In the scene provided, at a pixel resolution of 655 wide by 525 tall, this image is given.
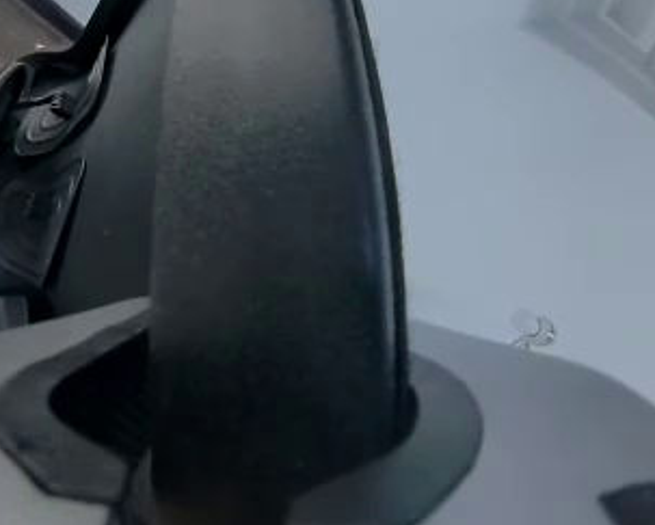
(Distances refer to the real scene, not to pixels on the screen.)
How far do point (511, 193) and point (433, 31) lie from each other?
604 mm

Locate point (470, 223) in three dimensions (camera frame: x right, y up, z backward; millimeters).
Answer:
(375, 86, -867)

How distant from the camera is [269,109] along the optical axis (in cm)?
7.5

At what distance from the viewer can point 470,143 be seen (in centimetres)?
89.1

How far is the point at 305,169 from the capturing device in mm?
73

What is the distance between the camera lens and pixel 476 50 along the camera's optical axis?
92.7 centimetres

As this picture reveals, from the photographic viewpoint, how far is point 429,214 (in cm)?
88.6

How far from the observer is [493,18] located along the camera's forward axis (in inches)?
35.57

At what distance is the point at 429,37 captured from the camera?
37.80 inches

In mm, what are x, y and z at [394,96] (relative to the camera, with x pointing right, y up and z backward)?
(231, 500, -943)

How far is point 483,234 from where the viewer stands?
85.9 cm

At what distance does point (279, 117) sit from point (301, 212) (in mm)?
25

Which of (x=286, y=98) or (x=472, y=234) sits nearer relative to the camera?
(x=286, y=98)

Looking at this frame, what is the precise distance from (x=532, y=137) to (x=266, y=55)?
3.403 feet

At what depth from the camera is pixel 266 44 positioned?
0.248 feet

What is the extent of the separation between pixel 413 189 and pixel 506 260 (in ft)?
0.993

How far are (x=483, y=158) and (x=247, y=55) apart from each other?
0.952 m

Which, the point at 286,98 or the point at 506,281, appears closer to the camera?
the point at 286,98

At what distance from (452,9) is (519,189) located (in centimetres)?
60.1

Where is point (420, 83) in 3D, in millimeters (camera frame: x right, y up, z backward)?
(321, 539, -938)
